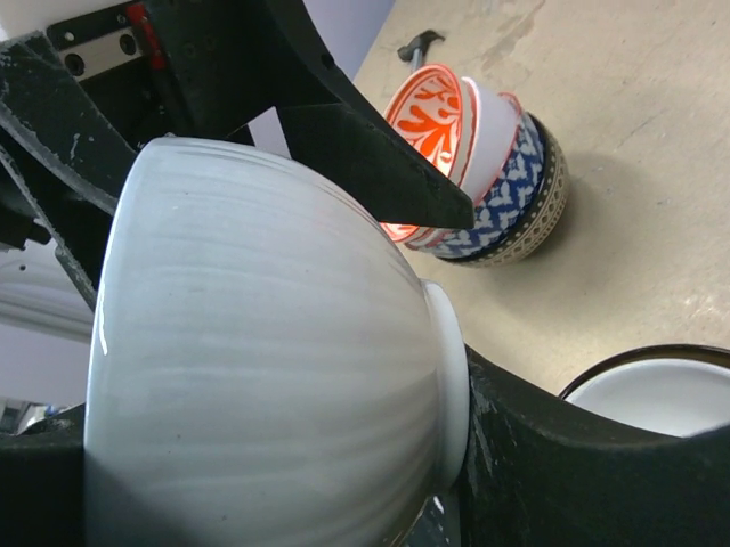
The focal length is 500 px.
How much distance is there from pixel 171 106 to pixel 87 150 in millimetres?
59

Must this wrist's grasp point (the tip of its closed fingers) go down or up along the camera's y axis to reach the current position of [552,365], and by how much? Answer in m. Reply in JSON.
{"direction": "down", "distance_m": 0.041}

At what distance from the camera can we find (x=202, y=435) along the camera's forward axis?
2.54 inches

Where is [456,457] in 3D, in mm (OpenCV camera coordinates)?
(18, 37, 99)

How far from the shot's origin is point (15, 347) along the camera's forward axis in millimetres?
736

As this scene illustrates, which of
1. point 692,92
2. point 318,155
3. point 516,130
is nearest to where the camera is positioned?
point 318,155

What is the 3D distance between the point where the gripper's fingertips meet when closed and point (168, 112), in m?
0.095

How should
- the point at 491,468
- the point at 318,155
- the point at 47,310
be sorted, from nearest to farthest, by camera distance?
the point at 491,468 < the point at 318,155 < the point at 47,310

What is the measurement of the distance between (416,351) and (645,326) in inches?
9.70

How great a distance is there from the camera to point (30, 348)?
0.745 meters

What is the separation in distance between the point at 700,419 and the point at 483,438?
0.553 feet

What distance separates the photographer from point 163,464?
62mm

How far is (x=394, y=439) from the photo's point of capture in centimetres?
8.2

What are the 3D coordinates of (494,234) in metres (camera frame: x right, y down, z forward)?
(0.077, -0.024, 0.304)

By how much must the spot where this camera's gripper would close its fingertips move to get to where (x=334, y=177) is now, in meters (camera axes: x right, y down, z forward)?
(-0.001, -0.056, 0.050)

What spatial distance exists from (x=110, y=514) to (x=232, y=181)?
54 millimetres

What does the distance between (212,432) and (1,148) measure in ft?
0.324

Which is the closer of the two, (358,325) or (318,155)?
(358,325)

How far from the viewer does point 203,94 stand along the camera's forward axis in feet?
0.546

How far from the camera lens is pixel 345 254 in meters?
0.089

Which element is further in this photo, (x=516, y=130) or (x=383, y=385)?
(x=516, y=130)

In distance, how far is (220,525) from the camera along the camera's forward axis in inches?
2.54

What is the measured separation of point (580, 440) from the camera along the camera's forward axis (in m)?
0.065

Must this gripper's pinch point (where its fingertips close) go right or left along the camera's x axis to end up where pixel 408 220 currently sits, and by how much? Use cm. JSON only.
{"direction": "right", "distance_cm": 2.8}

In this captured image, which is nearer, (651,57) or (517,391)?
(517,391)

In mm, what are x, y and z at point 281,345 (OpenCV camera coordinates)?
(-13, 11, 73)

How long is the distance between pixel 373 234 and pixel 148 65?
112 mm
